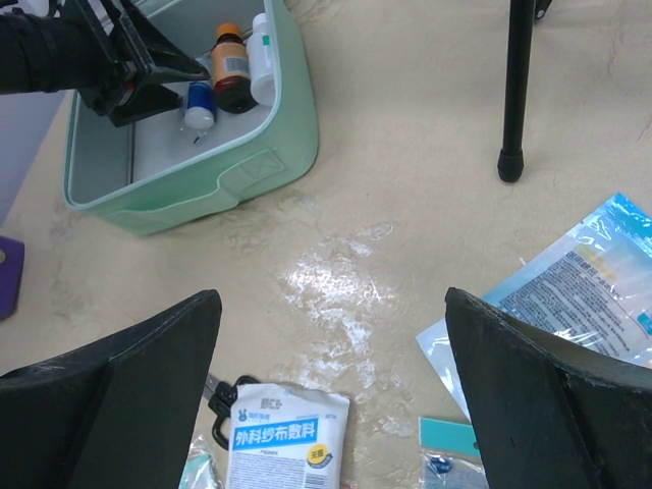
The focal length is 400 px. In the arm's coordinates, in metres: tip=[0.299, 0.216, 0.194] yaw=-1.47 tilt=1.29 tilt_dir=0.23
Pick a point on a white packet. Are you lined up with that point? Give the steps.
White packet: at (286, 442)
Where the gripper would land if lowered straight down: (424, 354)
Offset right in the image: about -0.107 m
Offset up in the image: about -0.062 m
Image right, in the arm's axes = (cos(yaw), sin(yaw)) = (cos(-1.47), sin(-1.47)) = (0.101, -0.995)
Image up, in the arm's axes = (-sin(yaw), cos(yaw)) = (0.995, 0.101)
Move = offset right * image right + offset up * image up = -0.107 * (0.101, -0.995) + (-0.062) * (0.995, 0.101) = (-0.072, 0.100) m
Target = tip + move = (0.299, 0.216) + (-0.072, 0.100) = (0.227, 0.316) m
Distance to move = sqrt((-0.072)^2 + 0.100^2) = 0.123 m
Lined up (within 0.02 m)? 0.123 >= 0.02, so no
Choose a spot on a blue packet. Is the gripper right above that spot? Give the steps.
Blue packet: at (585, 290)
Where the gripper would land if lowered straight down: (424, 354)
Offset right in the image: about 0.110 m
Offset up in the image: about 0.035 m
Image right, in the arm's axes = (cos(yaw), sin(yaw)) = (cos(-1.47), sin(-1.47)) = (0.101, -0.995)
Image up, in the arm's axes = (-sin(yaw), cos(yaw)) = (0.995, 0.101)
Move = offset right * image right + offset up * image up = 0.110 * (0.101, -0.995) + 0.035 * (0.995, 0.101) = (0.046, -0.106) m
Target = tip + move = (0.299, 0.216) + (0.046, -0.106) = (0.345, 0.110) m
Distance to move = sqrt(0.046^2 + (-0.106)^2) = 0.116 m
Lined up (within 0.02 m)? 0.116 >= 0.02, so no
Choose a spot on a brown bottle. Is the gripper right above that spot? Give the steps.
Brown bottle: at (231, 89)
Where the gripper would land if lowered straight down: (424, 354)
Offset right in the image: about -0.163 m
Offset up in the image: about 0.265 m
Image right, in the arm's axes = (cos(yaw), sin(yaw)) = (cos(-1.47), sin(-1.47)) = (0.101, -0.995)
Image up, in the arm's axes = (-sin(yaw), cos(yaw)) = (0.995, 0.101)
Move = offset right * image right + offset up * image up = -0.163 * (0.101, -0.995) + 0.265 * (0.995, 0.101) = (0.247, 0.189) m
Target = tip + move = (0.299, 0.216) + (0.247, 0.189) = (0.546, 0.405) m
Distance to move = sqrt(0.247^2 + 0.189^2) = 0.311 m
Lined up (within 0.02 m)? 0.311 >= 0.02, so no
